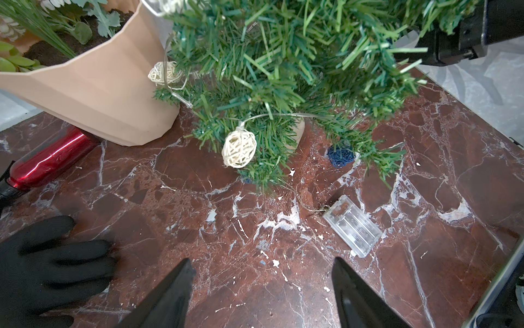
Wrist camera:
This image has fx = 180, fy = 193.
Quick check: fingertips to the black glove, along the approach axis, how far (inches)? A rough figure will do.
About 4 inches.
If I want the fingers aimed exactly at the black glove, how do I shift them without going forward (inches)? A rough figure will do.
11 inches left and 6 inches down to line up with the black glove.
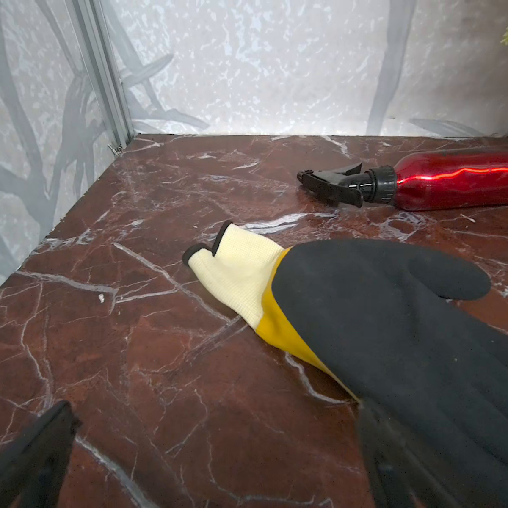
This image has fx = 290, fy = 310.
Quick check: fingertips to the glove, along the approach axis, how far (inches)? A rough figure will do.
About 3 inches.
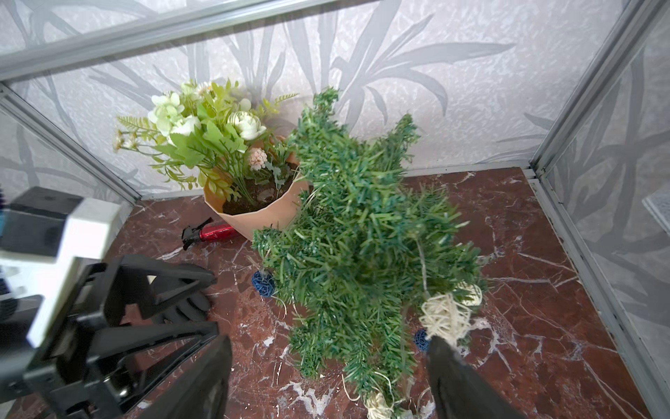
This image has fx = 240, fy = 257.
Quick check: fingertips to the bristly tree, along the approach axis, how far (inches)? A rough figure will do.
About 3 inches.
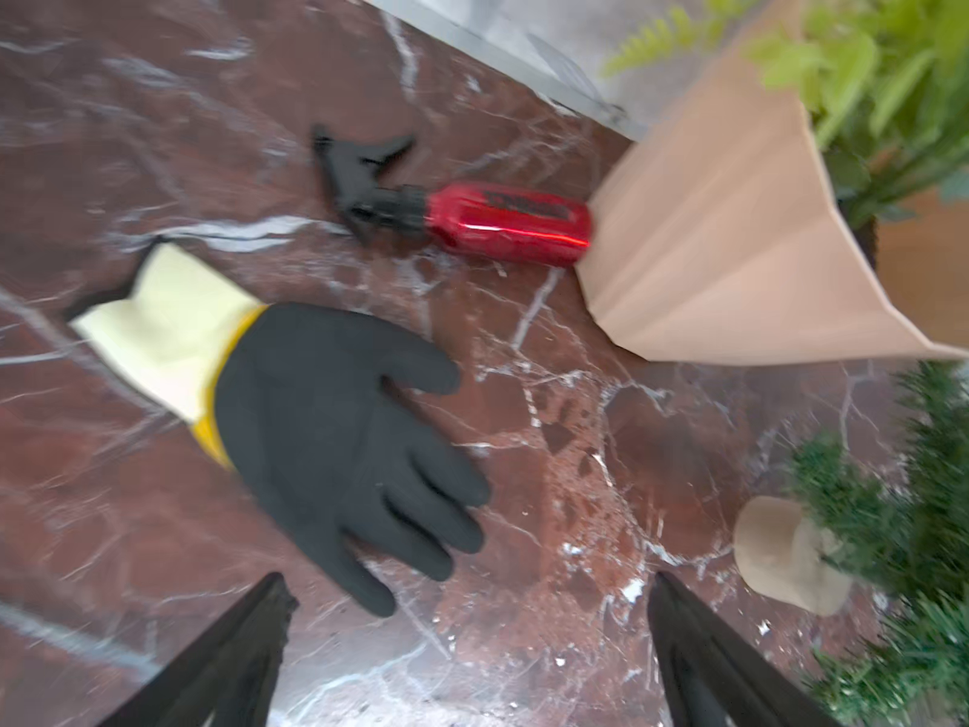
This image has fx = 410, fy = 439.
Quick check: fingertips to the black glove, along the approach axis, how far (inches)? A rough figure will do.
About 4 inches.
